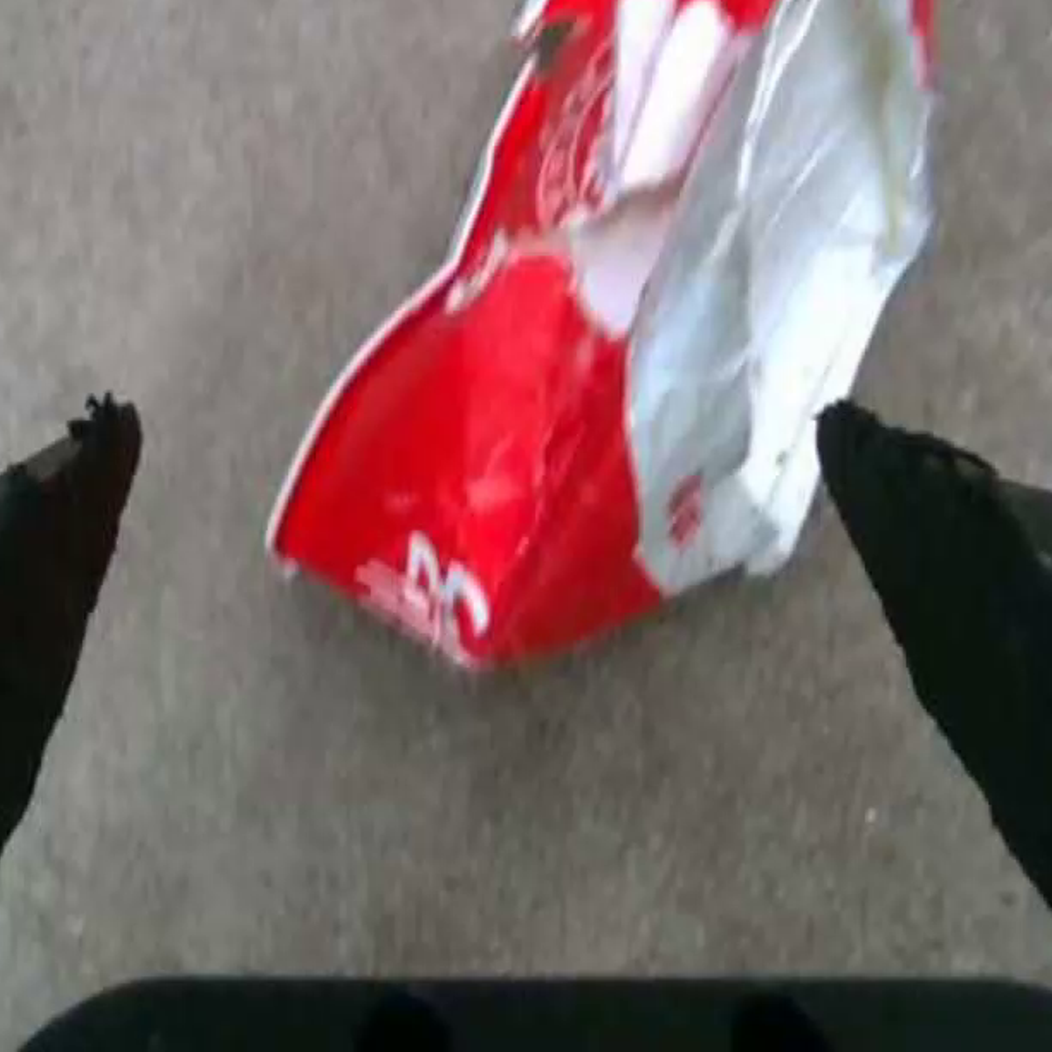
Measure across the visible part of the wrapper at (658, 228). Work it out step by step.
Actual span ≈ 8.2 cm
Edge pixels: (489, 143), (870, 336)
Span in pixels = √((870 − 489)² + (336 − 143)²) = 427 px
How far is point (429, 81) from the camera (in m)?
0.198
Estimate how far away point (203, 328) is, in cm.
19.1
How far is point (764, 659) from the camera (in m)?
0.163
